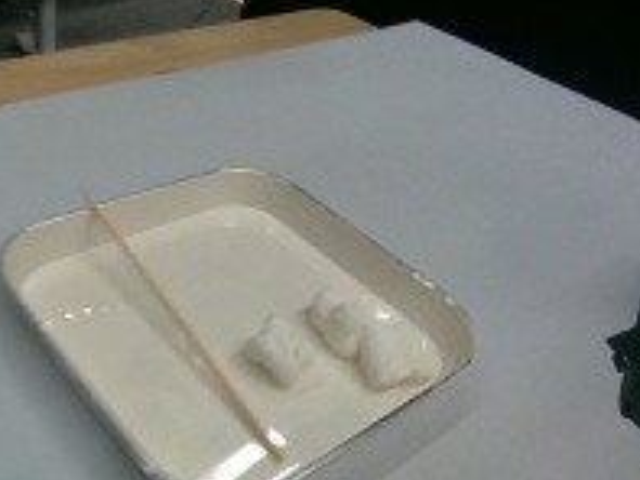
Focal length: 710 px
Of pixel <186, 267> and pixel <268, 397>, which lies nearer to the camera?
pixel <268, 397>
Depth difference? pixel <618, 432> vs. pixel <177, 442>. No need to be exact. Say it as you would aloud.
six centimetres
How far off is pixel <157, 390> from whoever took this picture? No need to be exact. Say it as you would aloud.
twenty-five centimetres
